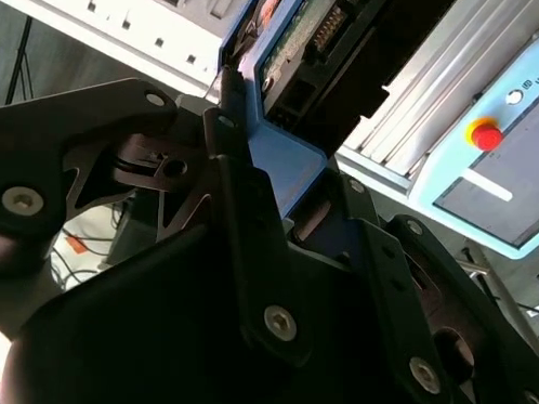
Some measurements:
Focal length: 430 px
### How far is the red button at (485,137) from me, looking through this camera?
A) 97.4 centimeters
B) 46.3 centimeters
B

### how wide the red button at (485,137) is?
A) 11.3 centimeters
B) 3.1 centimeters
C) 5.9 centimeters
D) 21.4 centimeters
B

